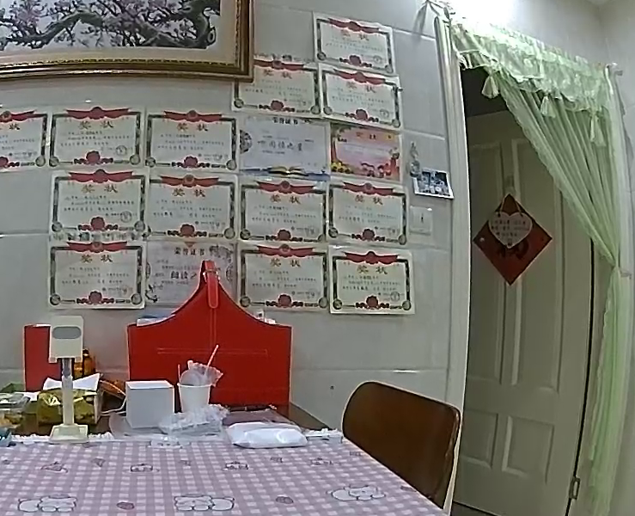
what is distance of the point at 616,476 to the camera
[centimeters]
Around 195.0 cm.

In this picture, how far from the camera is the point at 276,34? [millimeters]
Maybe 1642 mm.

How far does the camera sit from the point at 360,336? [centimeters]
The depth is 163.4 cm.

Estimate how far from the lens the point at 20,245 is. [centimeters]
About 134.9 cm from the camera.

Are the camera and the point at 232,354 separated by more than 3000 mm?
no

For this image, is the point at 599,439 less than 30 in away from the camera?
no

